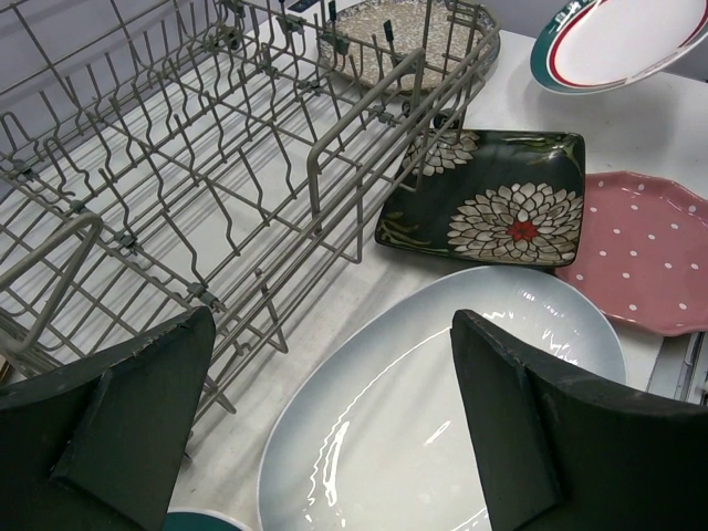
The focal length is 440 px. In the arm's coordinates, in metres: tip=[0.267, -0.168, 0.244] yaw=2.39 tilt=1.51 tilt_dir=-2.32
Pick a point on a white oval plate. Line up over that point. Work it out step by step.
White oval plate: at (370, 453)
Going straight down, the gripper lands at: (354, 464)
Offset right in the picture ≈ 0.012 m
Offset up in the picture ≈ 0.008 m
Picture right, in the arm's axes = (cos(yaw), sin(yaw)) = (cos(2.39), sin(2.39)) = (-0.731, 0.683)
Picture up, in the arm's axes = (-sin(yaw), cos(yaw)) = (-0.683, -0.731)
Move = offset right · picture right + offset up · picture up = 0.012 · (-0.731, 0.683) + 0.008 · (-0.683, -0.731) = (-0.014, 0.002) m
Goal = tip + move = (0.267, -0.168) + (-0.014, 0.002) = (0.253, -0.166) m
Distance to move = √((-0.014)² + 0.002²) = 0.014 m
Lined up already (within 0.02 m)? 0.014 < 0.02, so yes
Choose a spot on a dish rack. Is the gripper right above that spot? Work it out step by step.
Dish rack: at (188, 166)
Going straight down, the gripper lands at: (354, 464)
Offset right in the picture ≈ -0.202 m
Offset up in the picture ≈ 0.337 m
Picture right, in the arm's axes = (cos(yaw), sin(yaw)) = (cos(2.39), sin(2.39)) = (-0.731, 0.683)
Picture up, in the arm's axes = (-sin(yaw), cos(yaw)) = (-0.683, -0.731)
Move = offset right · picture right + offset up · picture up = -0.202 · (-0.731, 0.683) + 0.337 · (-0.683, -0.731) = (-0.083, -0.384) m
Goal = tip + move = (0.267, -0.168) + (-0.083, -0.384) = (0.184, -0.552) m
Distance to move = √((-0.083)² + (-0.384)²) = 0.393 m
Lined up (within 0.02 m)? 0.393 ≥ 0.02, so no
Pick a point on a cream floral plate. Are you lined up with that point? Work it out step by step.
Cream floral plate: at (498, 198)
Going straight down, the gripper lands at: (354, 464)
Offset right in the picture ≈ 0.154 m
Offset up in the picture ≈ 0.260 m
Picture right, in the arm's axes = (cos(yaw), sin(yaw)) = (cos(2.39), sin(2.39)) = (-0.731, 0.683)
Picture up, in the arm's axes = (-sin(yaw), cos(yaw)) = (-0.683, -0.731)
Move = offset right · picture right + offset up · picture up = 0.154 · (-0.731, 0.683) + 0.260 · (-0.683, -0.731) = (-0.290, -0.085) m
Goal = tip + move = (0.267, -0.168) + (-0.290, -0.085) = (-0.023, -0.253) m
Distance to move = √((-0.290)² + (-0.085)²) = 0.302 m
Lined up (within 0.02 m)? 0.302 ≥ 0.02, so no
